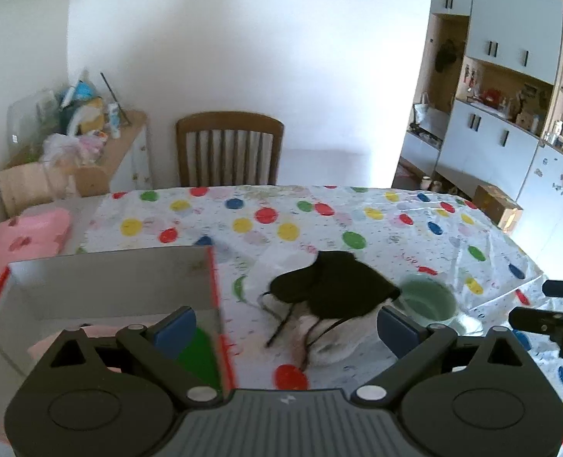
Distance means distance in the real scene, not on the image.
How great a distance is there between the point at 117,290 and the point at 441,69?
11.191 ft

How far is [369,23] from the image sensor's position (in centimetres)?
101.8

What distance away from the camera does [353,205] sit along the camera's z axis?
0.623 metres

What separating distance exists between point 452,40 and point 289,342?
3.397m

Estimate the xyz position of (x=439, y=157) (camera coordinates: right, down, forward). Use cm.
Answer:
(154.6, -71.5, 248.9)

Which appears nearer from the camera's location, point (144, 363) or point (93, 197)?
point (144, 363)

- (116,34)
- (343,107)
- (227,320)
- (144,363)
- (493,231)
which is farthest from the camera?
(343,107)

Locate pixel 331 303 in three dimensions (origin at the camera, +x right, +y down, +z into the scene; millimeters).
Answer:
(54, 81, 306)

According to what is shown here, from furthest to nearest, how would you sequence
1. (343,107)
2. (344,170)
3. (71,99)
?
(344,170)
(343,107)
(71,99)

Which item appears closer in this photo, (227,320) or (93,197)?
(227,320)

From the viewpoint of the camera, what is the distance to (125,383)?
0.054m

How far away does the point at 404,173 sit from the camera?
280.7cm

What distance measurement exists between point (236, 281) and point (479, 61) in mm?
2808

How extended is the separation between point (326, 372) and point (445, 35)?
3.504 meters

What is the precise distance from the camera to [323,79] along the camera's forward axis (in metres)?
1.147

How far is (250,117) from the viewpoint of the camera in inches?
43.95

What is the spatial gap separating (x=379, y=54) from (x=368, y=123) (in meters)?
0.363

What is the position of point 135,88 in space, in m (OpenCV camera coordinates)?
(-0.589, -0.568, 0.963)

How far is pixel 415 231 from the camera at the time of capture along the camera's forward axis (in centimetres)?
56.9

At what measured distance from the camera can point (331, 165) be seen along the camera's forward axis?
141.3 centimetres

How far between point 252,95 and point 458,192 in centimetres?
217.7

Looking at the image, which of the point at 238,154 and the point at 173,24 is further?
the point at 238,154

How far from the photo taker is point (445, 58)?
2.368 m
